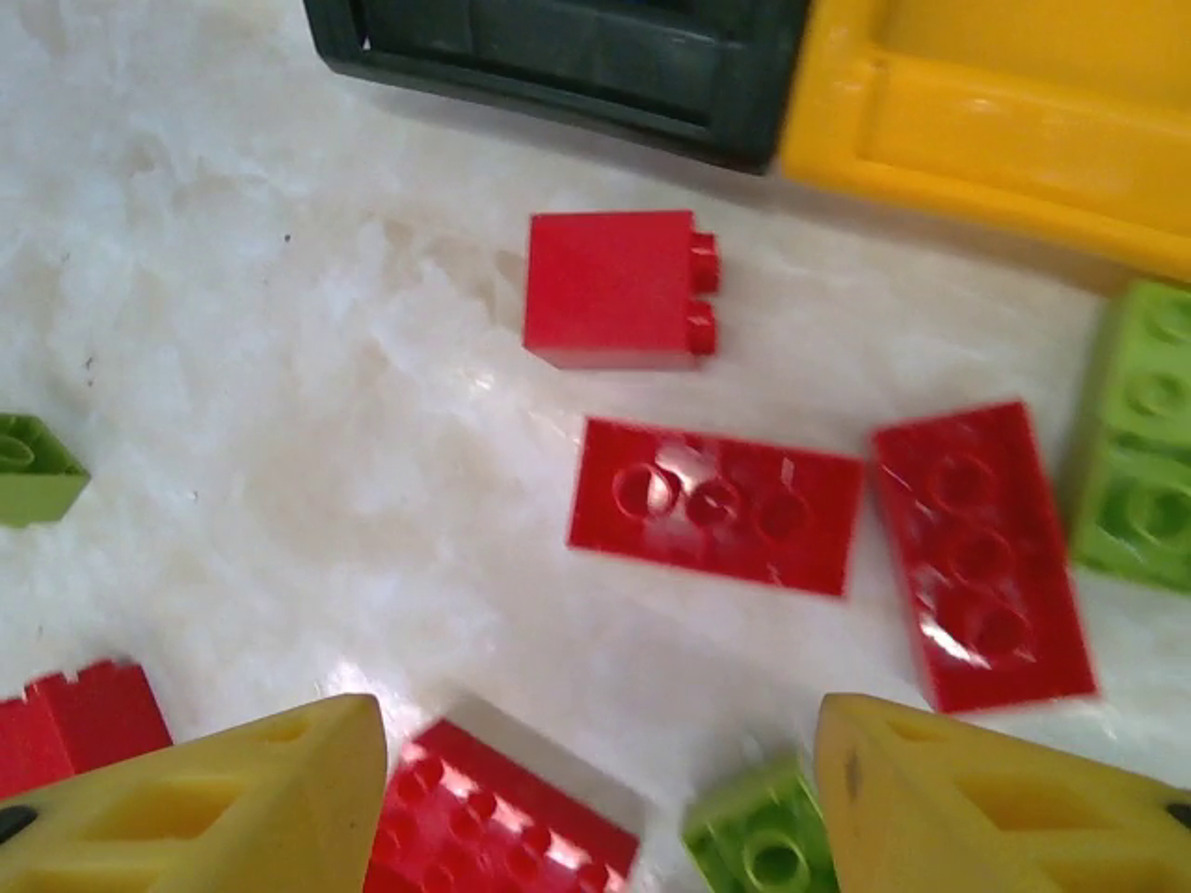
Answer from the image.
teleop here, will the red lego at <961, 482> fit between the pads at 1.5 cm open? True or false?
false
